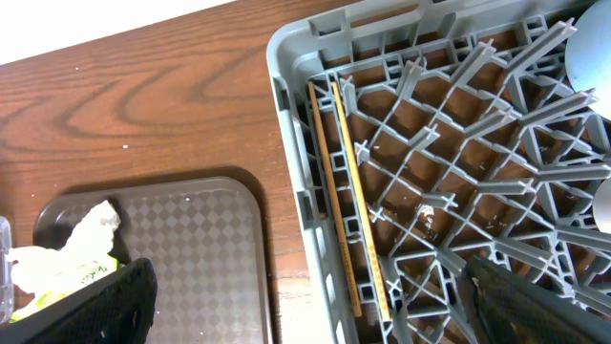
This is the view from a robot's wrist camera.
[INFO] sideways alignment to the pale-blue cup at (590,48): Right: 0.219 metres.
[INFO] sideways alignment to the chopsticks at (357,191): Right: 0.052 metres.
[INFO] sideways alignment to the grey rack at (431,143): Right: 0.129 metres.
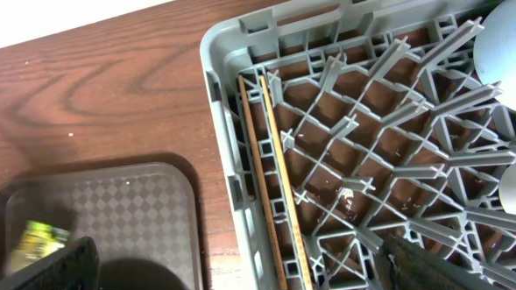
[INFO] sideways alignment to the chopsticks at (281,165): Right: 0.051 metres.
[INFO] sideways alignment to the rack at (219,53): Left: 0.015 metres.
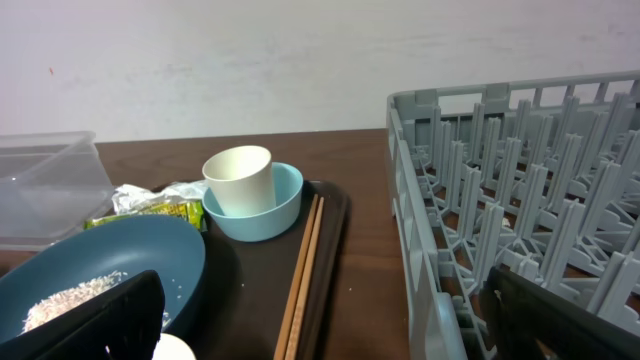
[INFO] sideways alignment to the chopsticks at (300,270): Left: 0.017 metres.
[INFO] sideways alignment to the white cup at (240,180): Left: 0.079 metres.
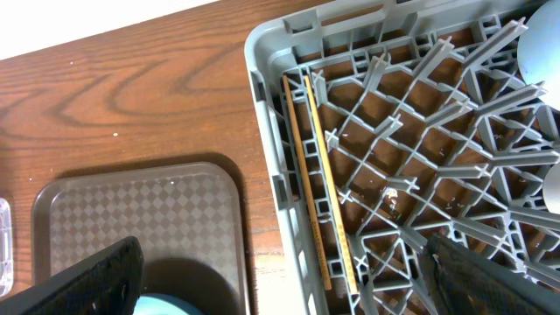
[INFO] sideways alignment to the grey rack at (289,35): Right: 0.010 metres.
